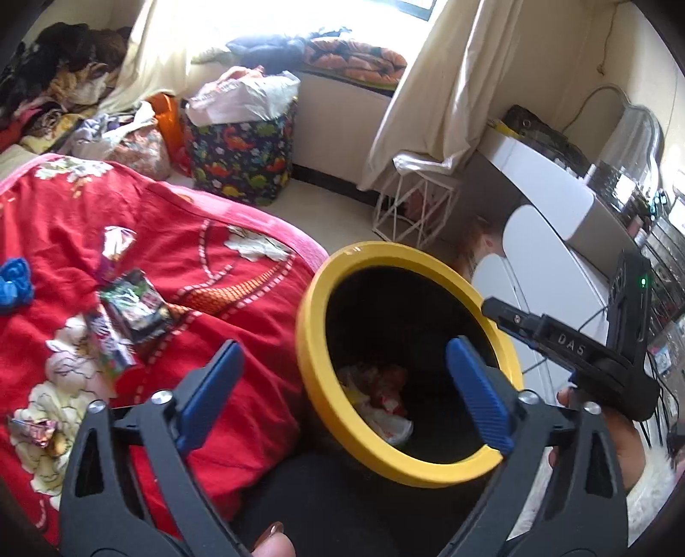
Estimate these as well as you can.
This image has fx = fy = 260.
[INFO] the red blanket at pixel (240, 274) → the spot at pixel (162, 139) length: 1.43 m
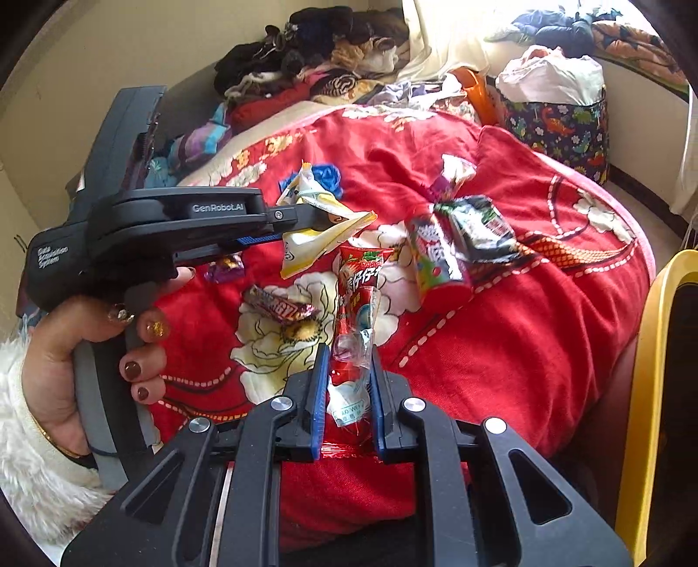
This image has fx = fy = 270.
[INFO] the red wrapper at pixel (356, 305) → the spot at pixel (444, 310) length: 0.08 m
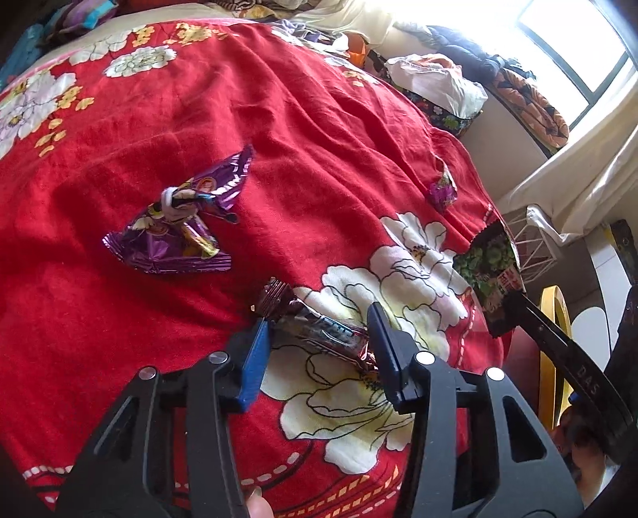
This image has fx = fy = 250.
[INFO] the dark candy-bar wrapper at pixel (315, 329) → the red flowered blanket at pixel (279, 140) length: 0.13 m
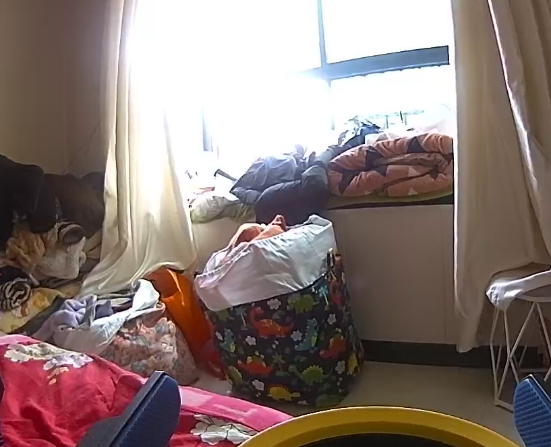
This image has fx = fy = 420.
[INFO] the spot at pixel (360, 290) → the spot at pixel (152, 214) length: 1.08 m
